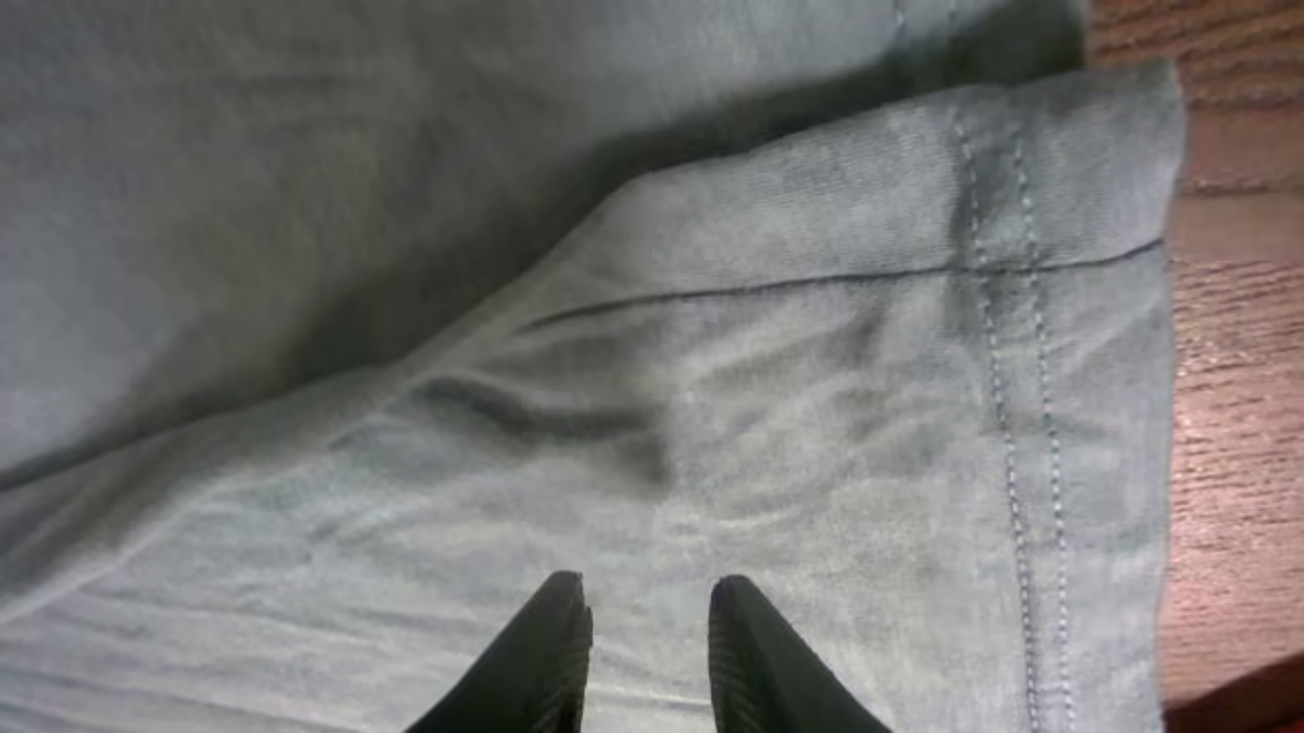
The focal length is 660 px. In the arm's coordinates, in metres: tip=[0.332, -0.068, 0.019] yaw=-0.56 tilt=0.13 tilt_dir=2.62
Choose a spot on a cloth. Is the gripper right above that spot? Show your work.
Cloth: pixel (811, 385)
Spot straight below the gripper: (664, 503)
Error right in the picture ~ 0.022 m
Error up in the picture ~ 0.025 m
Picture right, in the arm's axes = (cos(yaw), sin(yaw)) = (cos(-0.56), sin(-0.56)) = (0.847, -0.531)
Picture up, in the arm's axes = (-sin(yaw), cos(yaw)) = (0.531, 0.847)
Move = error right * picture right + error up * picture up = 0.022 * (0.847, -0.531) + 0.025 * (0.531, 0.847) = (0.032, 0.009) m
Goal = tip + move = (0.332, -0.068) + (0.032, 0.009) = (0.364, -0.059) m
Length of the move = sqrt(0.032**2 + 0.009**2) = 0.033 m
Lined up (within 0.02 m)? 0.033 >= 0.02, so no
